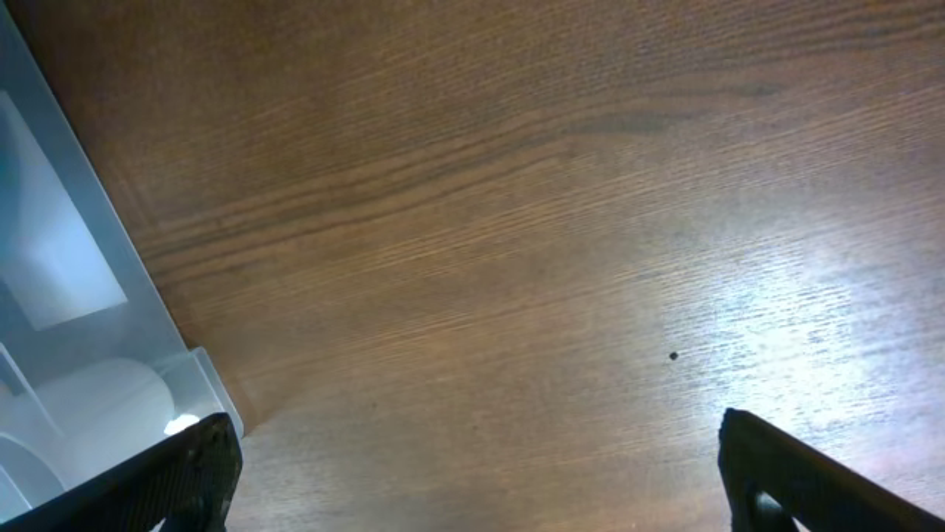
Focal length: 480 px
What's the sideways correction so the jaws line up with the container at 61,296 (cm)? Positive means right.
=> -24.5
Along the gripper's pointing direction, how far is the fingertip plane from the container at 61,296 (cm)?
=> 17.7
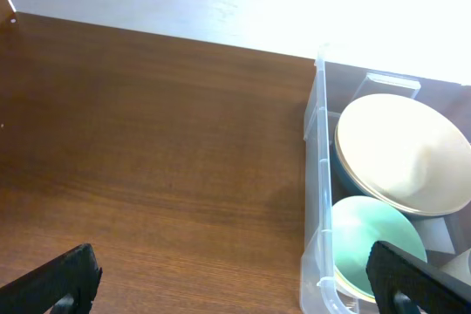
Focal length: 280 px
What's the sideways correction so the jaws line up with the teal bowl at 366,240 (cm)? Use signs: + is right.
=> +17.5
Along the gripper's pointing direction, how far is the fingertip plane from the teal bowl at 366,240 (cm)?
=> 22.0
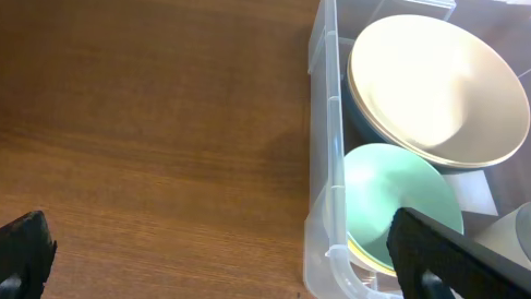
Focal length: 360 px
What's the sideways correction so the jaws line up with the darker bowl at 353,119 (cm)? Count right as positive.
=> +15.0
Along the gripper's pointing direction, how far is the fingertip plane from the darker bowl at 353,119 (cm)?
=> 29.0
